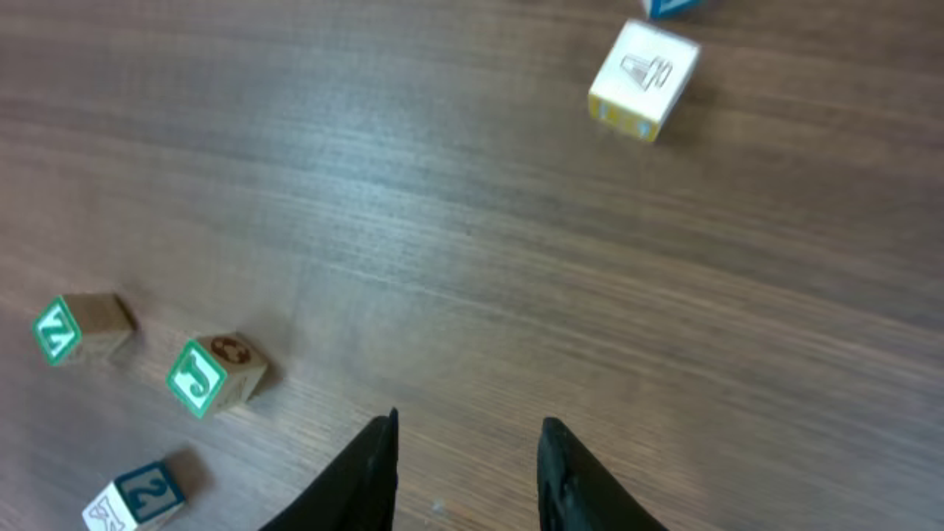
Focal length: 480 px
What's the spacing between the jaw tips and the green-faced wooden cube at (217,370)? (in cm) Digits only.

18.4

